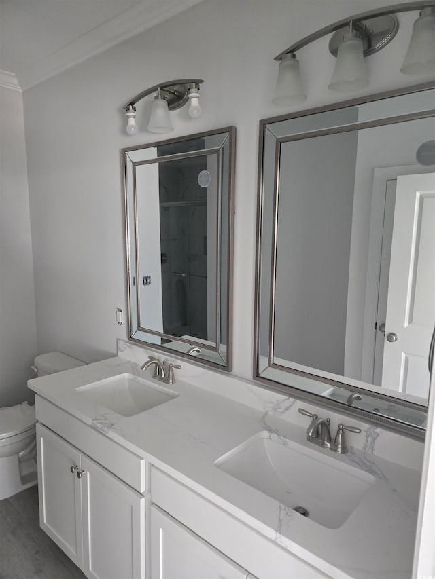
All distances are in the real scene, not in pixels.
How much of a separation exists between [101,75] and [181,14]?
2.11 feet

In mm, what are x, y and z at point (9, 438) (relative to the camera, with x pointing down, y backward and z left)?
(862, -2311, 1196)

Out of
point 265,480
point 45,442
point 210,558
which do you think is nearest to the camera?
point 210,558

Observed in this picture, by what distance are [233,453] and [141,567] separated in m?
0.55

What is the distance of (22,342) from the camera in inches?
118

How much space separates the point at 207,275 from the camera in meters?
1.77

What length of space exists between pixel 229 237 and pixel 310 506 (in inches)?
39.6

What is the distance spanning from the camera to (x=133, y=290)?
2.16 metres

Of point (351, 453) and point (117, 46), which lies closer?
point (351, 453)

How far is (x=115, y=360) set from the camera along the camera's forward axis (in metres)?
2.21

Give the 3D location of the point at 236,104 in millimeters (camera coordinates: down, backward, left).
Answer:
(-731, -1585, -77)

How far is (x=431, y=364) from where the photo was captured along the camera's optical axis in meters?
0.65

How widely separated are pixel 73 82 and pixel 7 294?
1507 millimetres

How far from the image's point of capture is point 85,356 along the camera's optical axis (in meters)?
2.58

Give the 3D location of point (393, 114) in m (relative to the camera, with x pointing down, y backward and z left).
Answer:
(-0.52, -1.19, -0.52)

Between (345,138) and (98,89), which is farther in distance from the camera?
(98,89)

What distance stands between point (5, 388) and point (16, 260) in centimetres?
94

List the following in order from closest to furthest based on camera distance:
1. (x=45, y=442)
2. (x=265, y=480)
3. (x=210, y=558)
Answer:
(x=210, y=558), (x=265, y=480), (x=45, y=442)

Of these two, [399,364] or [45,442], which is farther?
[45,442]

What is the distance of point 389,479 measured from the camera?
1.19m

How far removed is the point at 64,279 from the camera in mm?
2674

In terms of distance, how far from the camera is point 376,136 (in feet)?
4.05

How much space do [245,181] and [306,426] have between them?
3.16 feet
